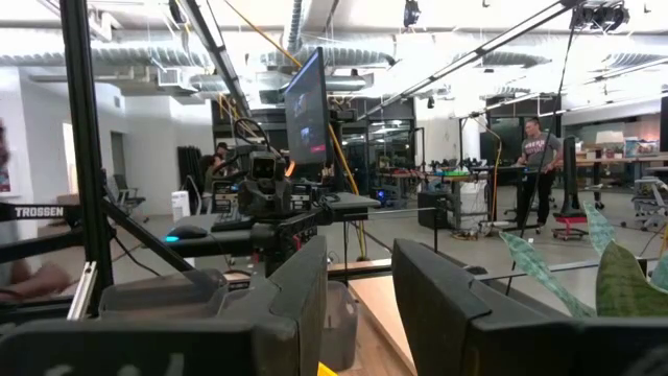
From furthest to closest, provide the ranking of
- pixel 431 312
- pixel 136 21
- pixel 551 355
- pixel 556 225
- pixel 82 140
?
1. pixel 556 225
2. pixel 136 21
3. pixel 82 140
4. pixel 431 312
5. pixel 551 355

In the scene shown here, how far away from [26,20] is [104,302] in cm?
436.4

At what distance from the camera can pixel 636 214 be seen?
13.171 ft

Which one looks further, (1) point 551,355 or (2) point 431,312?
(2) point 431,312

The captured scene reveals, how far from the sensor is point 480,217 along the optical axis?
14.792ft

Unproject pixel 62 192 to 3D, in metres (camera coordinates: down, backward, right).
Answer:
(0.041, -4.713, -3.796)

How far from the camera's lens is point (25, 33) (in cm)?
361.6

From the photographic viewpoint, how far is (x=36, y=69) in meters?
4.203

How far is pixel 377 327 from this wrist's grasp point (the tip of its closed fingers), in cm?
51.0

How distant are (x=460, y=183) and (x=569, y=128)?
6.833 ft

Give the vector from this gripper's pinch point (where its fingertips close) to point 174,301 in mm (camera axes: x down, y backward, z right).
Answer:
(221, -614, -349)

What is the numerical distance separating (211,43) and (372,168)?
119.42 inches

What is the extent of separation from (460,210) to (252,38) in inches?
136.09

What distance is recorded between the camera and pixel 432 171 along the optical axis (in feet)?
16.131

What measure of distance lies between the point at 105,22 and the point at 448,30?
390.0 centimetres

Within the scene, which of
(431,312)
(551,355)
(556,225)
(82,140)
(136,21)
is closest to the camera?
(551,355)

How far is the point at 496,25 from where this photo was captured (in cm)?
404.6

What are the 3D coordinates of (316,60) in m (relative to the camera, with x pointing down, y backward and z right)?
(-0.425, -1.110, -0.051)

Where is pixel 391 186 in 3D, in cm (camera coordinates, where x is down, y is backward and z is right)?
(-5.4, -549.7, 96.5)

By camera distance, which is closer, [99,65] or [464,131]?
[99,65]

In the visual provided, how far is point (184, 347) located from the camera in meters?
0.035

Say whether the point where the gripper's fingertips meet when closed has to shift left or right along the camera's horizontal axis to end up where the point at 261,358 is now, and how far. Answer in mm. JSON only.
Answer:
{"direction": "left", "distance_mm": 18}

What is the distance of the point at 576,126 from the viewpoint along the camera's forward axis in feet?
16.730

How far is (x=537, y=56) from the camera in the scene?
448.3 cm

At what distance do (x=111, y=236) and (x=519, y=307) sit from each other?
2.809 ft

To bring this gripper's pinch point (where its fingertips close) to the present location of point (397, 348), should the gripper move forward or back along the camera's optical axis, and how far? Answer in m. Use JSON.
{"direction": "forward", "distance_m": 0.371}

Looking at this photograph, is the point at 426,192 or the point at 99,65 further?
the point at 426,192
